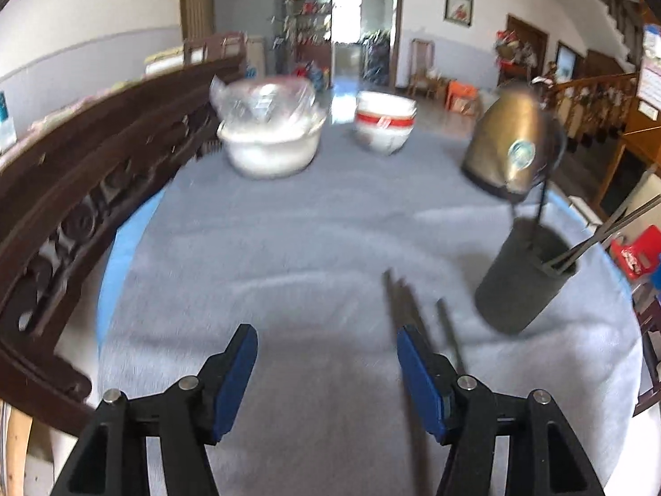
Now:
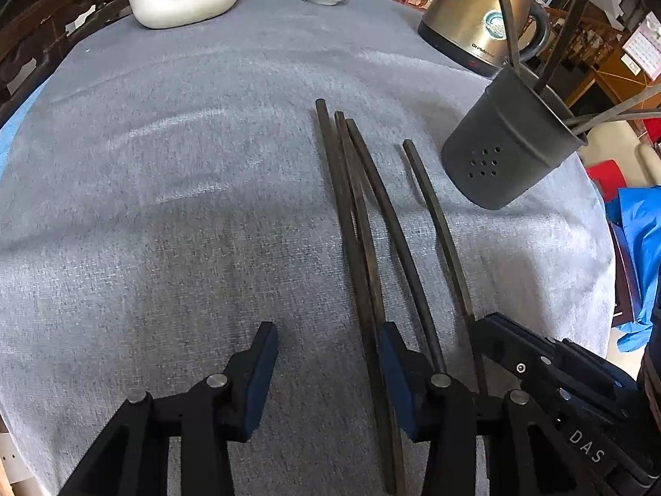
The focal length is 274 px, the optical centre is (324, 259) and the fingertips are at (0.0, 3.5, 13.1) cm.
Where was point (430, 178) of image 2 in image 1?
[464, 320]
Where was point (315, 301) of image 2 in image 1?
[379, 410]
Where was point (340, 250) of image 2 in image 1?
[399, 376]
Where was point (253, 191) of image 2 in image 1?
[345, 336]
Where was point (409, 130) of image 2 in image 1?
[451, 283]
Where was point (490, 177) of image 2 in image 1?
[509, 309]
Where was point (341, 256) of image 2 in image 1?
[399, 380]
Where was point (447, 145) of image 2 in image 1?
[479, 289]
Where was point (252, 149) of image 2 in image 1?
[343, 307]
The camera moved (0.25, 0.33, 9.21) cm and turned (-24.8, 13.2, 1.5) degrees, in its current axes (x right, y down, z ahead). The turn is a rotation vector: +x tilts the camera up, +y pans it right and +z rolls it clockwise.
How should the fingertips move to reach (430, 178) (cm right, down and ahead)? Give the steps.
Match in image 1: (464, 320)
Lens distortion: too large to triangulate
Depth by eye: about 18.1 cm
Right of the camera: about 7.6 cm
Down from the camera: about -5.8 cm
Offset = (right, down, depth) - fingertips = (7.6, -5.8, 18.1) - (0.0, 3.5, 13.1) = (7.6, -9.3, 5.0) cm
Would closing now pinch that exact spot? no
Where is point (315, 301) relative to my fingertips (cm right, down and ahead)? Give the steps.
Match in image 1: (379, 410)
Lens distortion: too large to triangulate
Depth by eye: about 13.3 cm
Right of the camera = (x - centre x) * depth / focal length = (315 - 324) * 13.3 / 274 = -0.4 cm
Down from the camera = (y - centre y) * depth / focal length = (301 - 259) * 13.3 / 274 = 2.0 cm
Offset = (right, down, depth) - fingertips = (-0.4, 2.0, 13.3) - (0.0, 3.5, 13.1) = (-0.4, -1.5, 0.2) cm
Would closing now pinch that exact spot? maybe
